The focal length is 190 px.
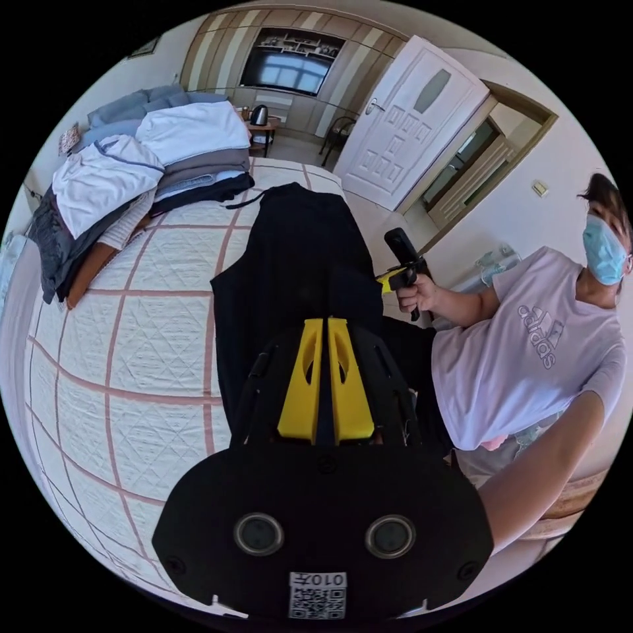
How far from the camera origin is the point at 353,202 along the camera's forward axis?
190.8cm

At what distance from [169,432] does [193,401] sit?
8.3cm

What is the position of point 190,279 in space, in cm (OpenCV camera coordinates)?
(-29.9, -10.2, 36.7)

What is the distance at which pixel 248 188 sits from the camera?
0.53 metres

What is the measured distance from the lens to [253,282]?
0.36 metres

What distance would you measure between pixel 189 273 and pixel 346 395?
46.0cm

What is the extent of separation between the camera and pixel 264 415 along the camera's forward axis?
0.07 m

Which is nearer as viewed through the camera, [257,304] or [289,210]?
[257,304]

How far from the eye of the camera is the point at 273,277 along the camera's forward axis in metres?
0.37

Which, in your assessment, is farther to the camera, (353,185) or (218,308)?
(353,185)

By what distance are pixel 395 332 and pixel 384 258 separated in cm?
126.2

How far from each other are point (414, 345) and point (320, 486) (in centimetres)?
66.7

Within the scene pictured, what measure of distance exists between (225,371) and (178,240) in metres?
0.39

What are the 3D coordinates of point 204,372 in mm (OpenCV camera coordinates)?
(-215, 95, 307)

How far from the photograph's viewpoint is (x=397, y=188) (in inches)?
75.08

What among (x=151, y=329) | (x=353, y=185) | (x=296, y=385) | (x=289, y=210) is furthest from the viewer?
(x=353, y=185)

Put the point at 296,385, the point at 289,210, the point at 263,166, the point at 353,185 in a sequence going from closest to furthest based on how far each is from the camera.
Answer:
1. the point at 296,385
2. the point at 289,210
3. the point at 263,166
4. the point at 353,185

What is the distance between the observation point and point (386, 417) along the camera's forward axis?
0.06 m

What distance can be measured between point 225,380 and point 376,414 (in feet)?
0.99

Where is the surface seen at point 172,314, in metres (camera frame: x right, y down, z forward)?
(-0.312, -0.019, 0.326)

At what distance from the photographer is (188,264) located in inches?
14.87

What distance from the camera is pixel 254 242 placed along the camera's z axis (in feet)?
1.31
